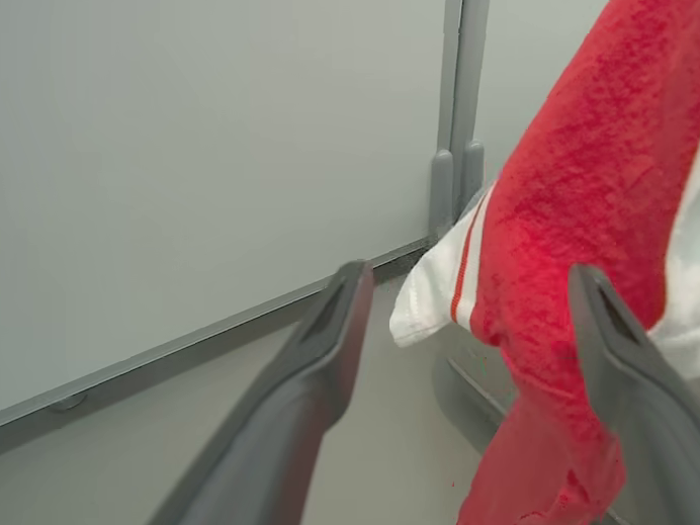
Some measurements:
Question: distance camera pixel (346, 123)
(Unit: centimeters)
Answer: approx. 67.0 cm

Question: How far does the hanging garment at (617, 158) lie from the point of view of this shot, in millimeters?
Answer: approx. 135 mm

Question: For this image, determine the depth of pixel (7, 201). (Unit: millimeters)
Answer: approx. 521 mm

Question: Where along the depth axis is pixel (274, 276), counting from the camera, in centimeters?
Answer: approx. 73.7 cm

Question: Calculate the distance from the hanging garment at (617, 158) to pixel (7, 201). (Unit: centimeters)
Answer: approx. 55.4 cm

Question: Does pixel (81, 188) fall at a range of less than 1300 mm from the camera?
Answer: yes

